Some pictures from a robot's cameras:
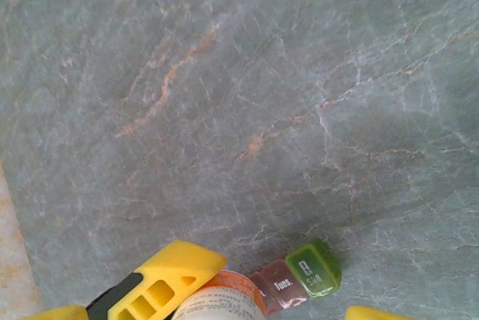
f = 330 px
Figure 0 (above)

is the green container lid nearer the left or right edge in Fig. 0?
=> right
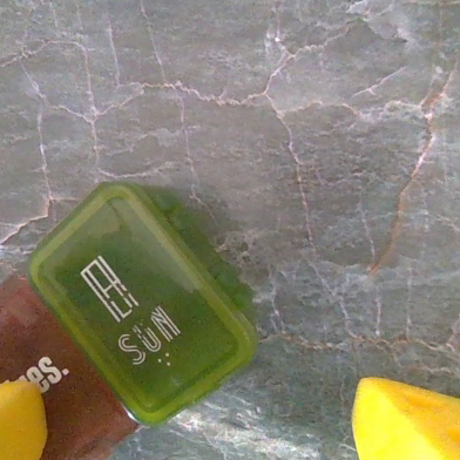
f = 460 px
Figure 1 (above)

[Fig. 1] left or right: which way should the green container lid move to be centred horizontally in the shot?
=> right
